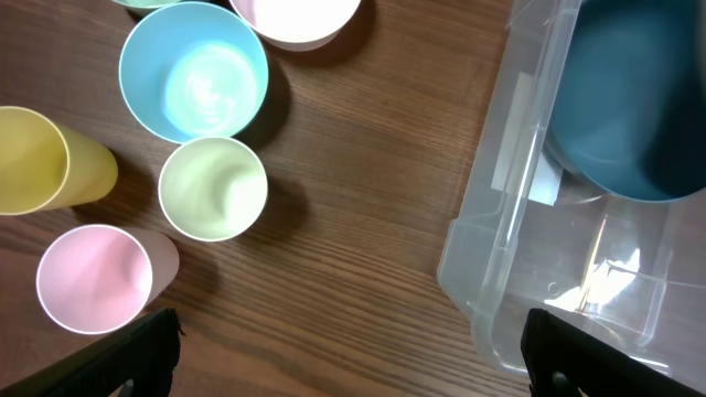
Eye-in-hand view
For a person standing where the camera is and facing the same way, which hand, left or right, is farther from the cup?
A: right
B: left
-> A
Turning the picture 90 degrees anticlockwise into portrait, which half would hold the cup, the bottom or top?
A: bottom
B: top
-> A
